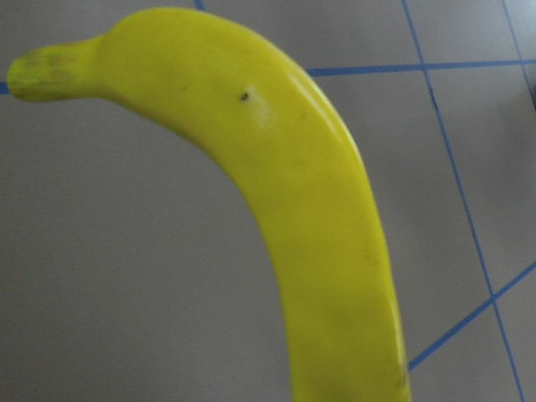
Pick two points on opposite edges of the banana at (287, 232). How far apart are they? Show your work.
Real span ~ 13.5 cm
Edge pixels: (112, 29), (407, 370)
Span in pixels = sqrt((407 - 112)**2 + (370 - 29)**2) = 451 px
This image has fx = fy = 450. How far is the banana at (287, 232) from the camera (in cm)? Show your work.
Depth = focal length * real span / span in pixels = 450 * 13.5 / 451 = 13.5 cm
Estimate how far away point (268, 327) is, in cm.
47.0
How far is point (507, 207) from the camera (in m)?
0.849
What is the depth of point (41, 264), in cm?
35.2
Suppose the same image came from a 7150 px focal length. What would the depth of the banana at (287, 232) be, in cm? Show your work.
Depth = focal length * real span / span in pixels = 7150 * 13.5 / 451 = 214.0 cm
